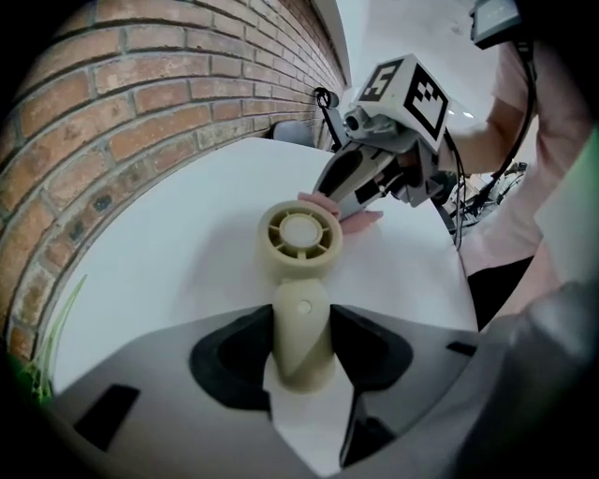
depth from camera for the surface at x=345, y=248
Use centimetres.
approx. 16.1 cm

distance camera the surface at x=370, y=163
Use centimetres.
approx. 11.6 cm

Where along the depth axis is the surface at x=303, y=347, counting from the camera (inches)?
approx. 2.9 in

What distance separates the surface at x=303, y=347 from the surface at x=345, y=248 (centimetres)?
approx. 11.6 cm

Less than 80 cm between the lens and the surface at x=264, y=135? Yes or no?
yes

